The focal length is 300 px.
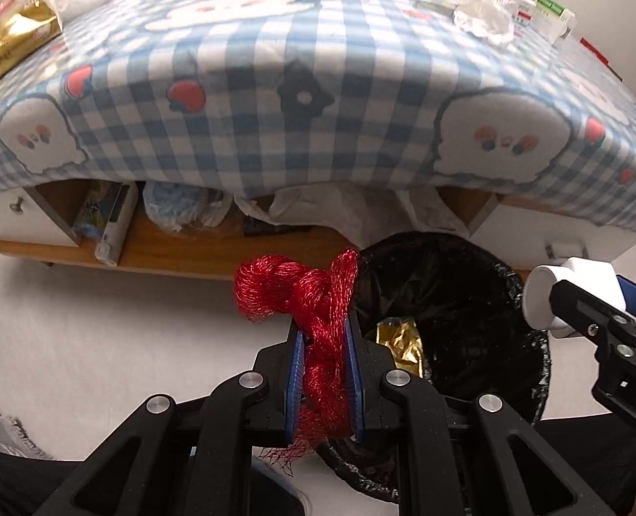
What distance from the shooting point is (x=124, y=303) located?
0.512 meters

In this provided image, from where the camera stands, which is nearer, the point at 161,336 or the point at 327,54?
the point at 327,54

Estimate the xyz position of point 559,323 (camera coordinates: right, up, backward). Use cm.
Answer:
(12.8, -3.6, -12.0)

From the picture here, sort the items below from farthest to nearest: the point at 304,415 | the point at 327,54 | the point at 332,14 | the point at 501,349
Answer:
the point at 501,349 > the point at 332,14 > the point at 327,54 > the point at 304,415

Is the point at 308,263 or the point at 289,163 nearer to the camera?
the point at 289,163

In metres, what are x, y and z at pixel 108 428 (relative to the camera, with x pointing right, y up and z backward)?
(-0.404, -0.329, -0.405)

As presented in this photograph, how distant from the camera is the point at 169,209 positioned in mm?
355

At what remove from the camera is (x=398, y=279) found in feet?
1.175

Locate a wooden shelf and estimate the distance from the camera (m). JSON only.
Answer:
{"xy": [188, 250], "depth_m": 0.393}

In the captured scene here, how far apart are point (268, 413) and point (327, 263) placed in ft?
1.099

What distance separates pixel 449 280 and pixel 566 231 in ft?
0.623

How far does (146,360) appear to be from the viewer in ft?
1.544

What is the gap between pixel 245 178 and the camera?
7.61 inches

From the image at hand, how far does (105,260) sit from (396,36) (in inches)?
16.90

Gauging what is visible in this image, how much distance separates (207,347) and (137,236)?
0.227 meters

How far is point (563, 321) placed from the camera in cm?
11.8

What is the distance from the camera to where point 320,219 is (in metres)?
0.357

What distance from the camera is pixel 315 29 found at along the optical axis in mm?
126
